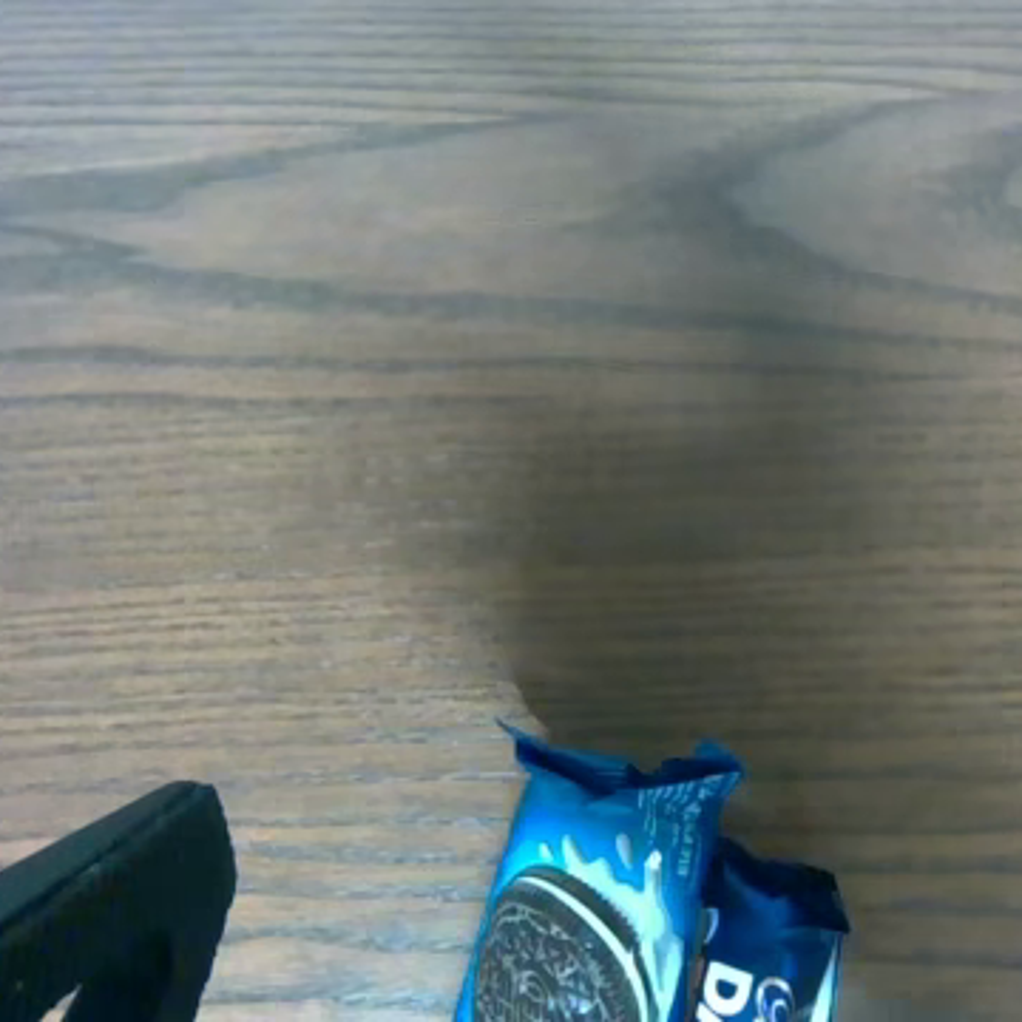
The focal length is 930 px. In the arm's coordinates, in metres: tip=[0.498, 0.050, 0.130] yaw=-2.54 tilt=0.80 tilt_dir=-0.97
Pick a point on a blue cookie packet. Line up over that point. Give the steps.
Blue cookie packet: at (591, 921)
Going straight down, the gripper lands at: (640, 841)
Offset right in the image ~ -0.009 m
Offset up in the image ~ -0.015 m
Image right, in the arm's axes = (cos(yaw), sin(yaw)) = (cos(-2.54), sin(-2.54)) = (-0.824, -0.566)
Image up, in the arm's axes = (-sin(yaw), cos(yaw)) = (0.566, -0.824)
Move = offset right * image right + offset up * image up = -0.009 * (-0.824, -0.566) + (-0.015) * (0.566, -0.824) = (-0.001, 0.017) m
Goal = tip + move = (0.498, 0.050) + (-0.001, 0.017) = (0.497, 0.067) m
Length of the move = sqrt((-0.001)**2 + 0.017**2) = 0.017 m
Already lined up (within 0.02 m)? 0.017 < 0.02, so yes
